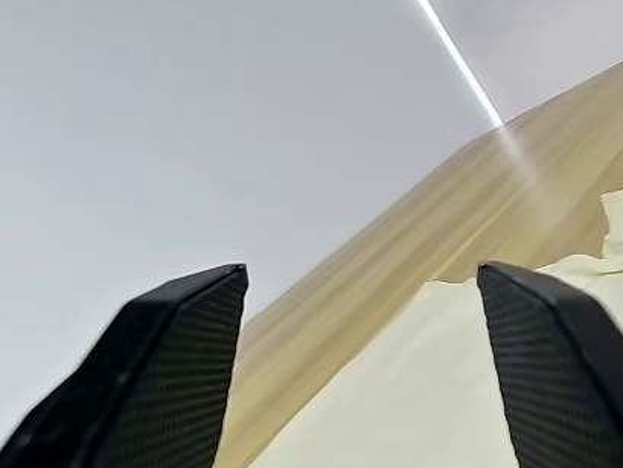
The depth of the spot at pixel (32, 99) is 61.7 cm.
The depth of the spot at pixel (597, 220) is 35.5 cm.
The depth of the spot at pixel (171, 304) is 7.3 cm.
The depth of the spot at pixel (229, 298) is 9.2 cm.
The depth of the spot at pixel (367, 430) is 32.2 cm.
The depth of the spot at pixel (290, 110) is 77.0 cm.
